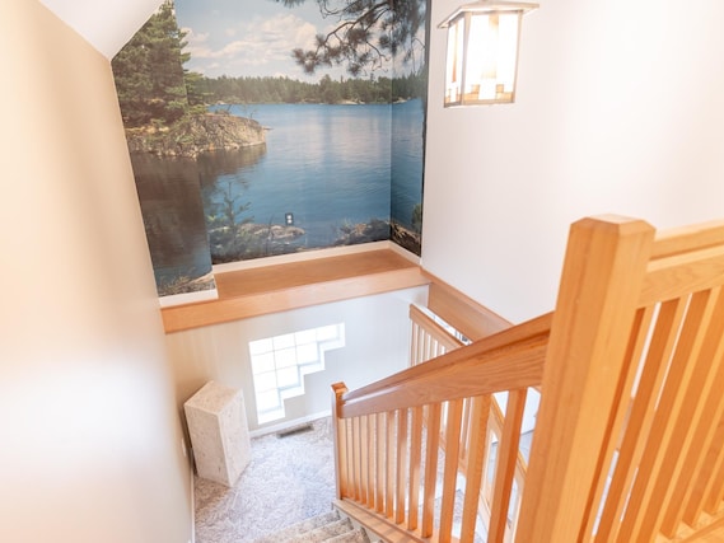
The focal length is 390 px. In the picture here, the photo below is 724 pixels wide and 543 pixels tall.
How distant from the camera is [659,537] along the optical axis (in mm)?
893

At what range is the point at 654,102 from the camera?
1764 mm

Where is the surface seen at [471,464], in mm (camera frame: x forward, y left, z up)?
(928, -258, -458)

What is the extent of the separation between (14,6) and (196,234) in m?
2.08

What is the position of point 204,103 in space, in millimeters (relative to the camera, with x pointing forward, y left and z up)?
(3304, 1375, 1459)

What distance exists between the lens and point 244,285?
354cm

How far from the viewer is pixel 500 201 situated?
2707 millimetres

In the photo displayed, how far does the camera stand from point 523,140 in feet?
8.02

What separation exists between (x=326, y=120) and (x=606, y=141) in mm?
2520

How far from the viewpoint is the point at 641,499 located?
0.78m

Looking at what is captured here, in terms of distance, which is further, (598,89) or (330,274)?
(330,274)

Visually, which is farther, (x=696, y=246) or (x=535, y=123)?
(x=535, y=123)

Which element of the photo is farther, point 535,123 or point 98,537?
point 535,123

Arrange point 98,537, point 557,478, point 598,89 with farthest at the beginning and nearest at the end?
point 598,89 → point 98,537 → point 557,478

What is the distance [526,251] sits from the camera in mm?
2563

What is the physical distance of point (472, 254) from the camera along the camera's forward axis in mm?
3081

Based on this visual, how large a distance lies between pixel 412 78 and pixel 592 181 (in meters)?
2.07

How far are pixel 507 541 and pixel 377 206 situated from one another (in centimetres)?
308

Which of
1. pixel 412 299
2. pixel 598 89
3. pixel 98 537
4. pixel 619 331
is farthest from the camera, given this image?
pixel 412 299

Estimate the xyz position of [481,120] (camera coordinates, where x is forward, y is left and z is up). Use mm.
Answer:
(2757, -836, 1065)

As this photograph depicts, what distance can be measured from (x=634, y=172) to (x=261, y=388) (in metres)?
3.42

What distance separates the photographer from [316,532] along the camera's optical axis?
2.45 m

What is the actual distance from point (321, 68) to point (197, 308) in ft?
8.06
